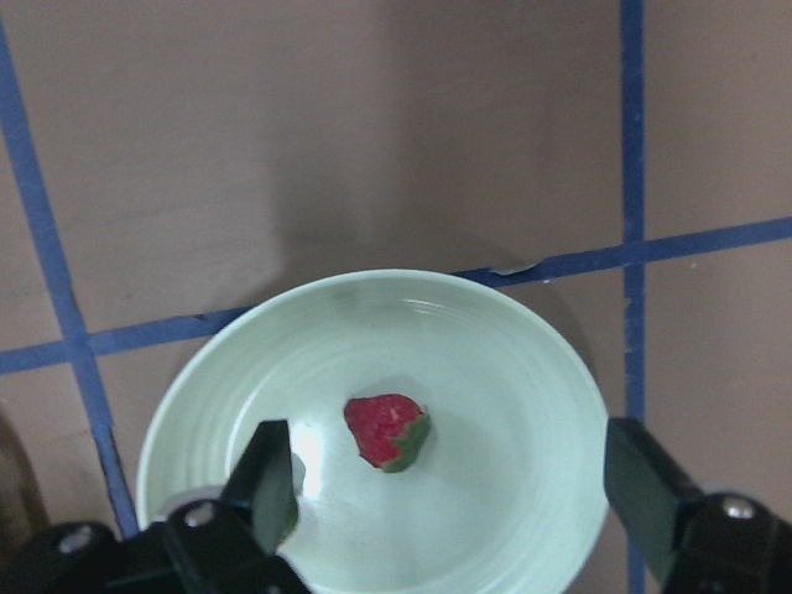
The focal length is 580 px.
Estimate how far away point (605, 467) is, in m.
0.15
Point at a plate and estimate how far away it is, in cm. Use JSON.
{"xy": [499, 506], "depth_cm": 27.4}
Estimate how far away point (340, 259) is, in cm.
24.0
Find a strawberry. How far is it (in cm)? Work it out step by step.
Pixel: (389, 426)
Edges: (383, 395), (395, 472)
Size in pixels = √((395 - 383)² + (472 - 395)²) = 78 px
True size ≈ 3.1 cm
Distance from the camera = focal length × true size / size in pixels = 580 × 3.1 / 78 = 23.1 cm
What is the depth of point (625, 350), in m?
0.27
